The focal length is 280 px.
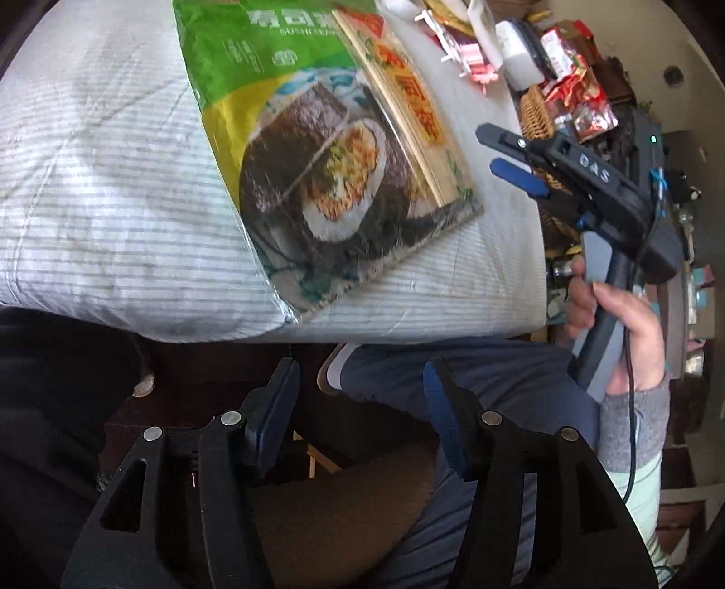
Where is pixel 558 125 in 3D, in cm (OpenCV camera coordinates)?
(36.2, -30.6, 34.4)

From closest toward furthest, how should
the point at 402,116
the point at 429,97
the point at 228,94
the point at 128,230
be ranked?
the point at 128,230 → the point at 228,94 → the point at 402,116 → the point at 429,97

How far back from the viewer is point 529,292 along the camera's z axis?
1.043 ft

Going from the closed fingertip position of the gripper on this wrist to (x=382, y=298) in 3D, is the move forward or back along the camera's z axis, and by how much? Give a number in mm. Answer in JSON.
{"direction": "forward", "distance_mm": 41}

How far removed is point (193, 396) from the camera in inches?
22.51

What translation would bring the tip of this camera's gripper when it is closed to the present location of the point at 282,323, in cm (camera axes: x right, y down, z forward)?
(-3.8, -2.0, 0.4)

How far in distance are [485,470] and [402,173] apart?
0.608 feet

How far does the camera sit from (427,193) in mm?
202

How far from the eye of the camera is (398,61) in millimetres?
203

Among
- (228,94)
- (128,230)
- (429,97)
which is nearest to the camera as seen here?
(128,230)

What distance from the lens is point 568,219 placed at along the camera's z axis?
0.18 meters

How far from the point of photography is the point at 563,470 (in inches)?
1.85

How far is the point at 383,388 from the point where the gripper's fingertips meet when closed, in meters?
0.31

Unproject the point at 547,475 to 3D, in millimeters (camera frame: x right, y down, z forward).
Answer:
(54, 53, 54)

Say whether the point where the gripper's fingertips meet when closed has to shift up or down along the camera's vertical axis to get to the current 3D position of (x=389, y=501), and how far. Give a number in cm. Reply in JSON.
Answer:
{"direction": "down", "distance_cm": 16.5}

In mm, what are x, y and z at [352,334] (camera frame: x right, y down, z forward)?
(-5, 25, 164)

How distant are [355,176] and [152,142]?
0.12 metres

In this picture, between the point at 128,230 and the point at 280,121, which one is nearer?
the point at 128,230

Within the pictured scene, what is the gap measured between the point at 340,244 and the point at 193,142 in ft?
0.32

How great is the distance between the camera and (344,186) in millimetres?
155

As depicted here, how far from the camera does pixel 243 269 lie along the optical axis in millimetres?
121

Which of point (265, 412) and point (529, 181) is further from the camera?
point (529, 181)

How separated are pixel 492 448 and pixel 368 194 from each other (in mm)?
151

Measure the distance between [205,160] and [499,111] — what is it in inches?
18.07

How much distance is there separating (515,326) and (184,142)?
347mm

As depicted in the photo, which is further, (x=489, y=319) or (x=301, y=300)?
(x=489, y=319)

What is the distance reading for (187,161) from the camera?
107mm
